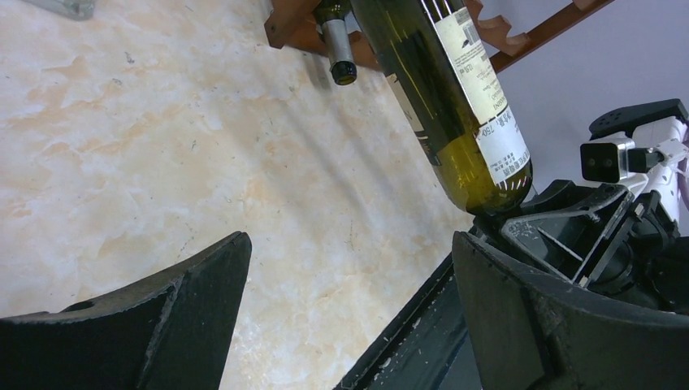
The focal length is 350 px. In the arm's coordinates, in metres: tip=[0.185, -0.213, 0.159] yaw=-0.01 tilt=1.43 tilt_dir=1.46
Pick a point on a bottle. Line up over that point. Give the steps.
Bottle: at (419, 32)
Going straight down, the gripper lands at: (221, 304)
Gap right in the image ≈ 0.044 m
Gap up in the image ≈ 0.159 m
Image right, in the arm's axes = (cos(yaw), sin(yaw)) = (cos(-0.01), sin(-0.01)) = (1.000, -0.010)
Image up, in the arm's axes = (-sin(yaw), cos(yaw)) = (0.010, 1.000)
Move = gap right × image right + gap up × image up = 0.044 × (1.000, -0.010) + 0.159 × (0.010, 1.000) = (0.046, 0.159) m
Goal = tip + move = (0.185, -0.213) + (0.046, 0.159) = (0.231, -0.054) m
Distance to move = √(0.046² + 0.159²) = 0.166 m
Lined up to begin with (within 0.02 m)? 0.166 ≥ 0.02, so no
